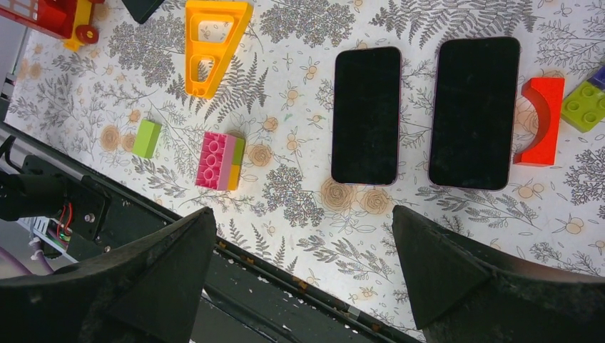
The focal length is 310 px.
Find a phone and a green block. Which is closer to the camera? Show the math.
Phone: pixel (477, 62), depth ≈ 29.7 cm
Green block: pixel (148, 135), depth ≈ 42.1 cm
Compare the depths: 29.7 < 42.1
Closer to the camera: phone
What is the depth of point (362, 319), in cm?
33.6
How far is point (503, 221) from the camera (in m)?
0.291
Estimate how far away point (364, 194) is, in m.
0.334
